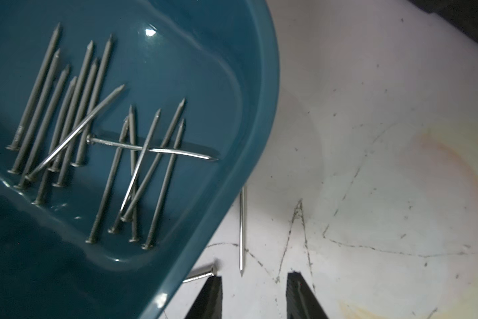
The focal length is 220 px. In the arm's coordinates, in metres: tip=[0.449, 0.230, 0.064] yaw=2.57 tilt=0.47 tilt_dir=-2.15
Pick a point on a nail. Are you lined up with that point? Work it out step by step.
Nail: pixel (13, 147)
Where the gripper would land: (253, 247)
Error right in the picture ≈ -0.142 m
Error up in the picture ≈ 0.055 m
Picture right, in the arm's axes = (cos(yaw), sin(yaw)) = (cos(2.57), sin(2.57)) = (-0.841, 0.541)
Picture up, in the arm's axes = (-sin(yaw), cos(yaw)) = (-0.541, -0.841)
Move = error right × picture right + error up × picture up = -0.142 × (-0.841, 0.541) + 0.055 × (-0.541, -0.841) = (0.090, -0.123) m
New position = tip + move = (0.449, 0.230) + (0.090, -0.123) = (0.539, 0.107) m
Distance to move = √(0.090² + (-0.123)²) = 0.152 m
Lined up (within 0.02 m)? 0.152 ≥ 0.02, so no
